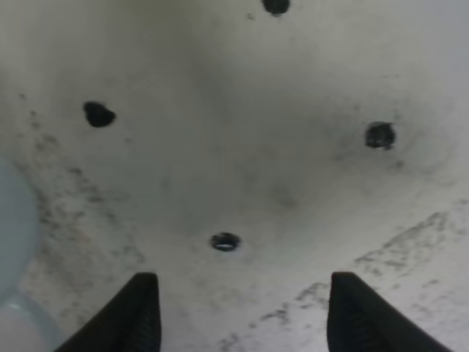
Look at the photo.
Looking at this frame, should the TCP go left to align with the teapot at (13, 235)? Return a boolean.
True
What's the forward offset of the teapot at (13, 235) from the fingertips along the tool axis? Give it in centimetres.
5.0 centimetres
